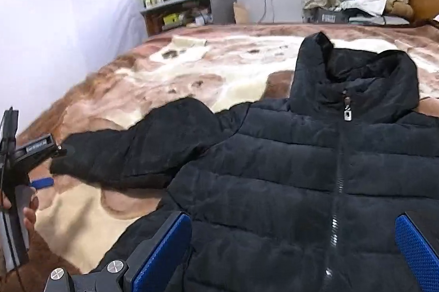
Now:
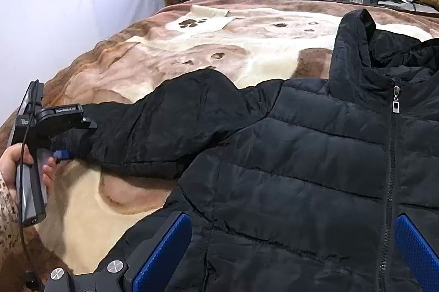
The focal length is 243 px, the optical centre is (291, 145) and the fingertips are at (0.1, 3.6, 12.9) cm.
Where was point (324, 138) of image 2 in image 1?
[282, 146]
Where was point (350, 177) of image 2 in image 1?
[304, 175]
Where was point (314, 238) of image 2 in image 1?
[273, 223]
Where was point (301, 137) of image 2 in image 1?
[264, 147]
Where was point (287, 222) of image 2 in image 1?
[252, 212]
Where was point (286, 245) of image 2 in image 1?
[251, 229]
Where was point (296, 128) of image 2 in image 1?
[260, 140]
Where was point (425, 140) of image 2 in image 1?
[373, 140]
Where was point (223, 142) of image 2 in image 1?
[202, 155]
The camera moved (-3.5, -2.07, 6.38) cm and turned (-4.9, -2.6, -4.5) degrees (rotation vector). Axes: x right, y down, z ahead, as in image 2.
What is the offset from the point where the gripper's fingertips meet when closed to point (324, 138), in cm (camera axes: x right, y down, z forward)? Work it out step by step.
In image 1: (282, 146)
Lens distortion: small
Without the rotation = (282, 146) rotated by (4.9, 2.6, 4.5) degrees = (294, 125)
Parallax in x = 294 - 324 = -30 px
Pixels from centre = 294 - 291 = 3 px
Depth = (focal length * move right - pixels from centre * move ahead) / parallax = (243 * (-3.5) - 3 * 6.38) / (-30) = (-850.5 - 19.14) / (-30) = -869.64 / (-30) = 29.0 cm
Right of the camera = (x - centre x) * depth / focal length = (324 - 291) * 29.0 / 243 = 3.9 cm
Down from the camera = (y - centre y) * depth / focal length = (138 - 145) * 29.0 / 243 = -0.8 cm
Offset = (right, down, depth) - fingertips = (3.9, -0.8, 29.0) - (0.1, 3.6, 12.9) = (3.8, -4.4, 16.1) cm
Between the fingers? no
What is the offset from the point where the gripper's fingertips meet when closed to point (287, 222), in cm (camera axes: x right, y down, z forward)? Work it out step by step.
In image 1: (252, 212)
Lens distortion: small
Without the rotation = (252, 212) rotated by (4.9, 2.6, 4.5) degrees = (260, 187)
Parallax in y = 187 - 222 = -35 px
Pixels from centre = 187 - 145 = 42 px
Depth = (focal length * move down - pixels from centre * move ahead) / parallax = (243 * (-2.07) - 42 * 6.38) / (-35) = (-503.01 - 267.96) / (-35) = -770.97 / (-35) = 22.0 cm
Right of the camera ~ -0.4 cm
Down from the camera ~ 7.2 cm
Offset = (right, down, depth) - fingertips = (-0.4, 7.2, 22.0) - (0.1, 3.6, 12.9) = (-0.5, 3.6, 9.1) cm
Between the fingers? no
